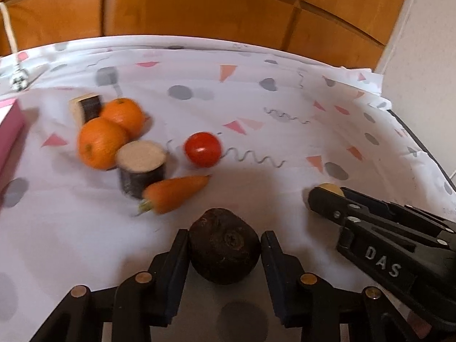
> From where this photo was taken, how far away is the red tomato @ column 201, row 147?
6.7 inches.
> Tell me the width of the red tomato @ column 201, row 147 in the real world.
1.1 inches.
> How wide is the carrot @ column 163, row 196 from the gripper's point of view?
0.7 inches.
